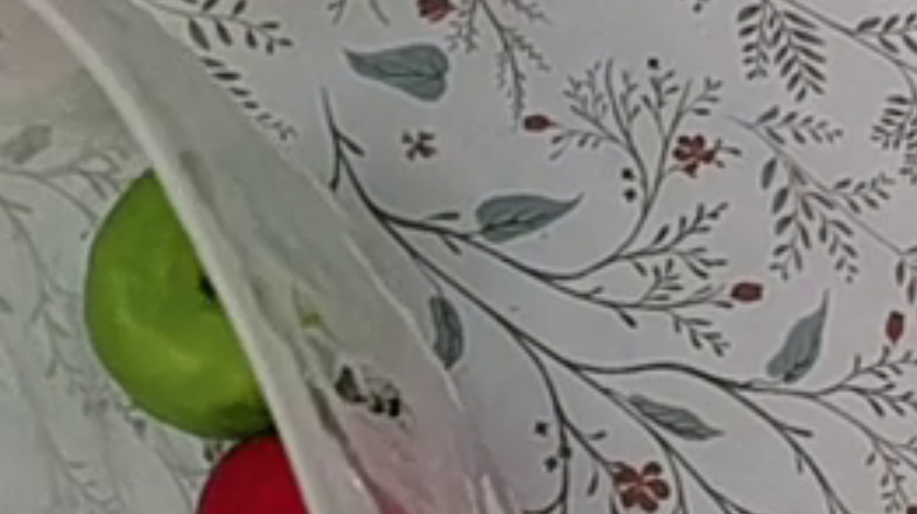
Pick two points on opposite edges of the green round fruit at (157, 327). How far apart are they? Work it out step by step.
True size ≈ 6.2 cm
Endpoints: (105, 223), (213, 439)
Size in the image = √((213 − 105)² + (439 − 223)²) = 241 px
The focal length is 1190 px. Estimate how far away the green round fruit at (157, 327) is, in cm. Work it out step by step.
Distance from the camera = focal length × true size ÷ size in the image = 1190 × 6.2 ÷ 241 = 30.6 cm
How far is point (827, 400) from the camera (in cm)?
33.9
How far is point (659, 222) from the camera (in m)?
0.360
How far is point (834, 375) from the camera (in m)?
0.342
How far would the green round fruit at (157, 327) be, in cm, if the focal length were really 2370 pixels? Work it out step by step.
Distance from the camera = focal length × true size ÷ size in the image = 2370 × 6.2 ÷ 241 = 61.0 cm
